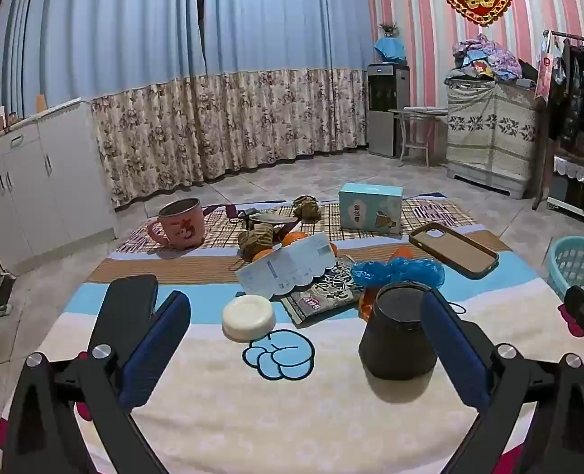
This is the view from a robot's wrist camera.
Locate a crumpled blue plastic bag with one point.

[399, 272]

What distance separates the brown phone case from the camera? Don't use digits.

thirty-eight centimetres

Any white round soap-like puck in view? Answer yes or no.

yes

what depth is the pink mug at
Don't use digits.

forty-three centimetres

